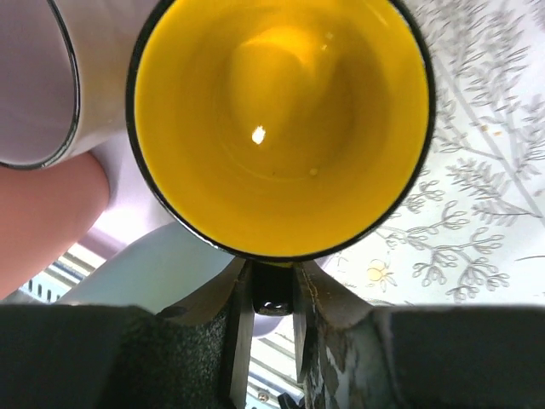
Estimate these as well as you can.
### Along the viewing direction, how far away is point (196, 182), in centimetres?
Depth: 12.9 centimetres.

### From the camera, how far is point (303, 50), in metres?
I'd estimate 0.139 metres.

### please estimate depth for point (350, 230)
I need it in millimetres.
About 109 millimetres.

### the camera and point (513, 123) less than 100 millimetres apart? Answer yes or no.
no

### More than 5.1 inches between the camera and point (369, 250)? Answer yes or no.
yes

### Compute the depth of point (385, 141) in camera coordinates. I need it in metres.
0.115 metres, roughly.

